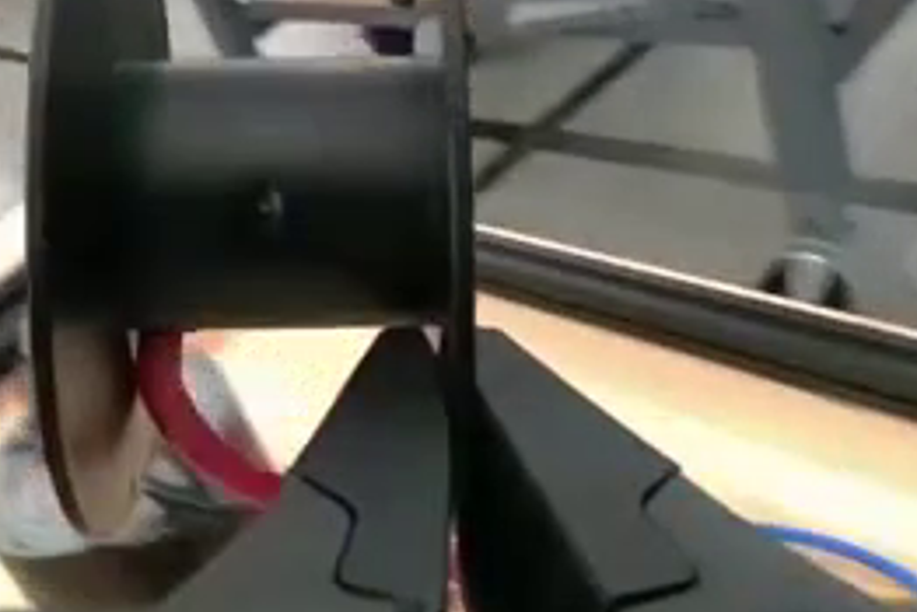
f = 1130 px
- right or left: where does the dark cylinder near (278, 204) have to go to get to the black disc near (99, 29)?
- left
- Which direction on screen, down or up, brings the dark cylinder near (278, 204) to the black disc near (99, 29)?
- up
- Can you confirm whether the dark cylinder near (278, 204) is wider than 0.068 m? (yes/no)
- no
